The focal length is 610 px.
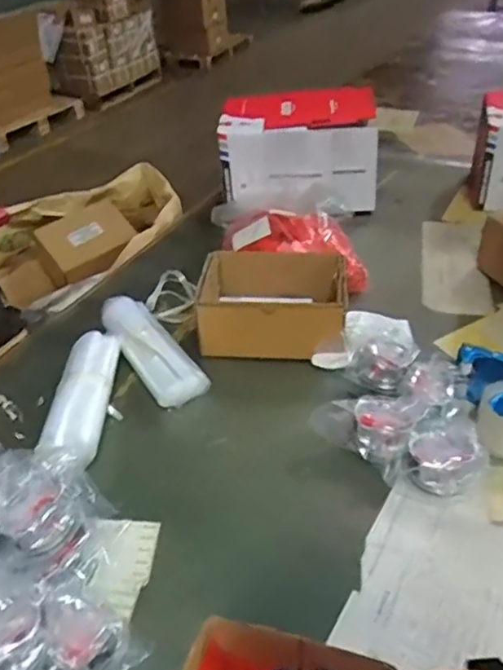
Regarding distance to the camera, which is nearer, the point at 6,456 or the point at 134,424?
the point at 6,456

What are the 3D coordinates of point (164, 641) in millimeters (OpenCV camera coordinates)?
(-79, 278, 554)

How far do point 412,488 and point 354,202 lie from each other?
0.621m

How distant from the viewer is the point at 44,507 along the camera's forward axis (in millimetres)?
562

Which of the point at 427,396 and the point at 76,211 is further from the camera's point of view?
the point at 76,211

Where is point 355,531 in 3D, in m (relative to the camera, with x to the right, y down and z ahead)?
(0.109, 0.205, 0.634)

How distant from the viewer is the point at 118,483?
0.686m

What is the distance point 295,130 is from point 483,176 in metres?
0.361

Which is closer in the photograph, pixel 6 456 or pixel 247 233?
pixel 6 456

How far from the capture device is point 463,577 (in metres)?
0.580

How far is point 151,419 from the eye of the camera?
30.07 inches

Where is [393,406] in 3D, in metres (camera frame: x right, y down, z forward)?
(0.163, 0.082, 0.698)

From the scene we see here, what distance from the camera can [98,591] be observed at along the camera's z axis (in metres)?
0.579

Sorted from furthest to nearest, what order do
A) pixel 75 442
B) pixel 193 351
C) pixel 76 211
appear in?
1. pixel 76 211
2. pixel 193 351
3. pixel 75 442

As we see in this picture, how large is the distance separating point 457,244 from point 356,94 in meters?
0.337

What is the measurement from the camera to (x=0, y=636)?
1.587 ft

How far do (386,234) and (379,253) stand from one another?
0.138ft

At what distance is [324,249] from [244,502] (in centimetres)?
43.1

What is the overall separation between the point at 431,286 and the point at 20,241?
1.020m

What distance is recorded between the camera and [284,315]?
0.795 m

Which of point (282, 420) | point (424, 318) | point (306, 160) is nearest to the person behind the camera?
point (282, 420)

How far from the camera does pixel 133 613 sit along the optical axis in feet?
1.876

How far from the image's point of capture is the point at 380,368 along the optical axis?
0.770m
